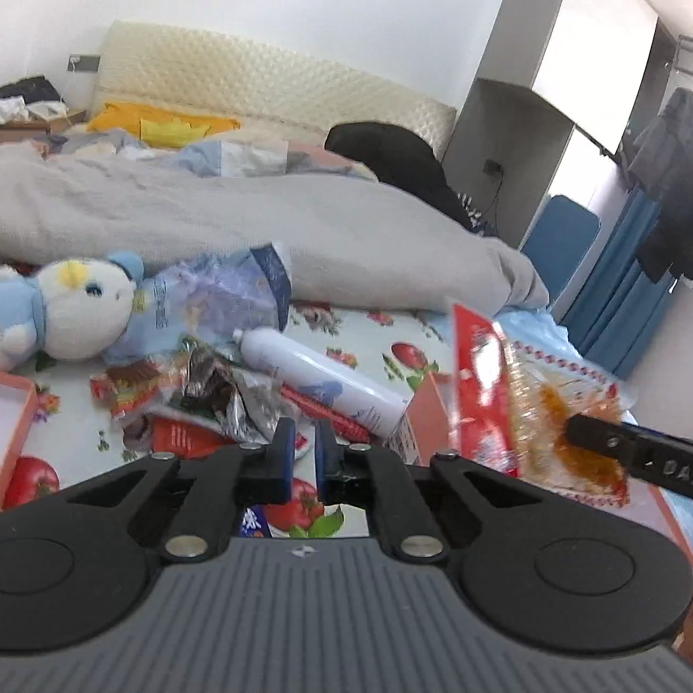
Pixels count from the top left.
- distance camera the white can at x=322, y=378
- Estimated at 19 inches.
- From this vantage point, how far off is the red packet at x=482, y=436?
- Around 7 inches.
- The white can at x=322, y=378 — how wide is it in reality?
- It measures about 2 inches.
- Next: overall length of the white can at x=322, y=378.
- It measures roughly 9 inches.
